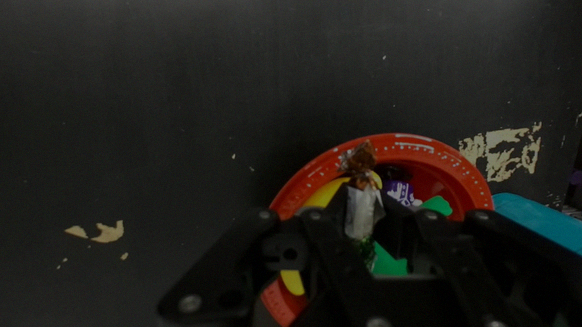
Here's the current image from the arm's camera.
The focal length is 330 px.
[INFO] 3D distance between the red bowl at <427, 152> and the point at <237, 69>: 13.5 cm
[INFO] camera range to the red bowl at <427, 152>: 20.6 cm
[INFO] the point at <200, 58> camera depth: 22.0 cm
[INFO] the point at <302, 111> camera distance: 24.3 cm
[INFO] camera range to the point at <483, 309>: 7.3 cm
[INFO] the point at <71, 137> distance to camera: 22.4 cm
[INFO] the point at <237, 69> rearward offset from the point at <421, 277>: 13.2 cm
